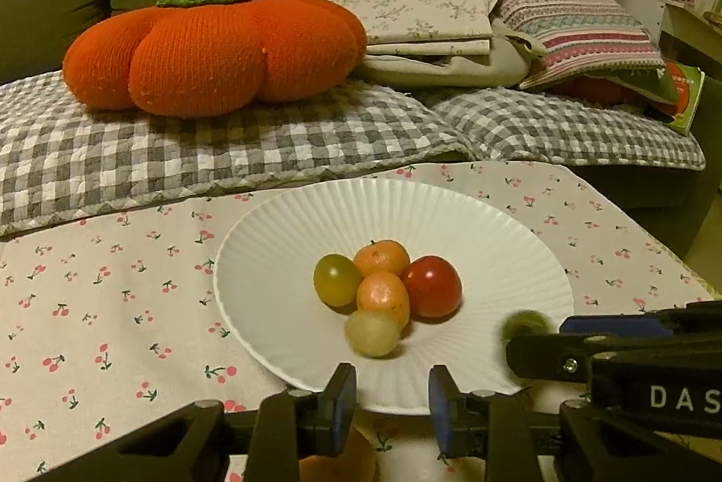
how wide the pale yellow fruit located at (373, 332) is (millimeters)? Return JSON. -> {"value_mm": 30}
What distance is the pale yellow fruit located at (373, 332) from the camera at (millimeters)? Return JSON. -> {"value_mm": 216}
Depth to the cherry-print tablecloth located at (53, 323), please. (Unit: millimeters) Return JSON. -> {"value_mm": 219}
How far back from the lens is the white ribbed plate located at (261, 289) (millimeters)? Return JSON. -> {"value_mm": 233}
